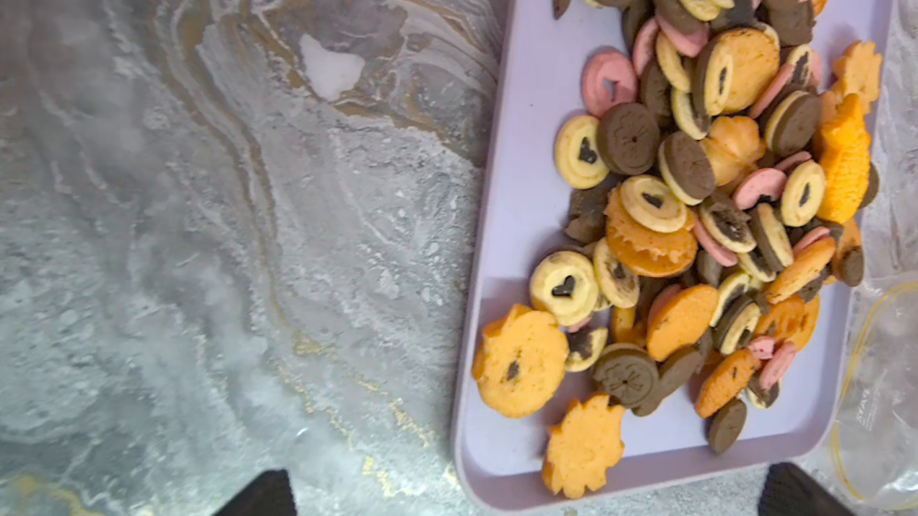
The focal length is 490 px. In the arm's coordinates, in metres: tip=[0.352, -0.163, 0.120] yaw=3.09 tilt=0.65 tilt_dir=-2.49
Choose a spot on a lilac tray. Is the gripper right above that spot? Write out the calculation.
Lilac tray: pixel (518, 208)
Spot straight below the gripper: (393, 338)
Error right in the picture ≈ 0.054 m
Error up in the picture ≈ 0.046 m
Picture right, in the arm's axes = (cos(yaw), sin(yaw)) = (cos(3.09), sin(3.09)) = (-0.999, 0.052)
Picture up, in the arm's axes = (-sin(yaw), cos(yaw)) = (-0.052, -0.999)
Move = error right × picture right + error up × picture up = 0.054 × (-0.999, 0.052) + 0.046 × (-0.052, -0.999) = (-0.056, -0.043) m
Target = tip + move = (0.352, -0.163) + (-0.056, -0.043) = (0.296, -0.206) m
Length of the move = √((-0.056)² + (-0.043)²) = 0.071 m
Lined up (within 0.02 m)? 0.071 ≥ 0.02, so no
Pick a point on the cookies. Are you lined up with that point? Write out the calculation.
Cookies: pixel (690, 126)
Spot straight below the gripper: (393, 338)
Error right in the picture ≈ 0.135 m
Error up in the picture ≈ 0.079 m
Picture right, in the arm's axes = (cos(yaw), sin(yaw)) = (cos(3.09), sin(3.09)) = (-0.999, 0.052)
Picture up, in the arm's axes = (-sin(yaw), cos(yaw)) = (-0.052, -0.999)
Move = error right × picture right + error up × picture up = 0.135 × (-0.999, 0.052) + 0.079 × (-0.052, -0.999) = (-0.139, -0.072) m
Target = tip + move = (0.352, -0.163) + (-0.139, -0.072) = (0.213, -0.235) m
Length of the move = √((-0.139)² + (-0.072)²) = 0.157 m
Lined up (within 0.02 m)? 0.157 ≥ 0.02, so no
